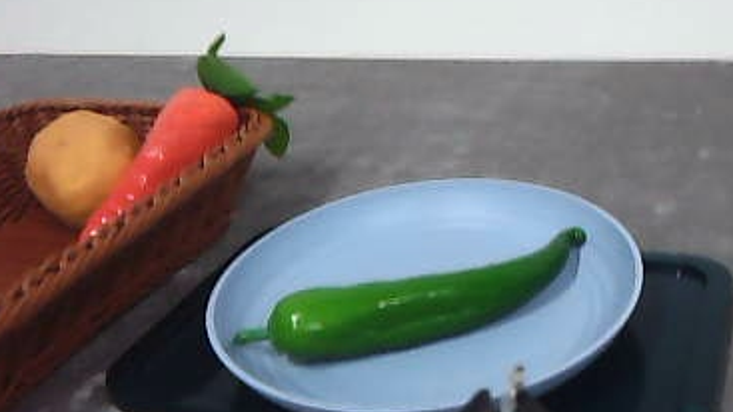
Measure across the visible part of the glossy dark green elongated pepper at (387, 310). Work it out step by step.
Real span ≈ 14.0 cm
Endpoints: (266, 339), (560, 271)
Span in the image = √((560 − 266)² + (339 − 271)²) = 302 px
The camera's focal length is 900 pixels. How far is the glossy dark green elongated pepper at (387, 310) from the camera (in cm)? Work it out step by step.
Distance from the camera = focal length × real span / span in the image = 900 × 14.0 / 302 = 41.7 cm
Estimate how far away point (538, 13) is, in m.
0.767
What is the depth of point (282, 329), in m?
0.388
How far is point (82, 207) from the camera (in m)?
0.501
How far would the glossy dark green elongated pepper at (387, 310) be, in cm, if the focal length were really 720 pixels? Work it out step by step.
Distance from the camera = focal length × real span / span in the image = 720 × 14.0 / 302 = 33.4 cm
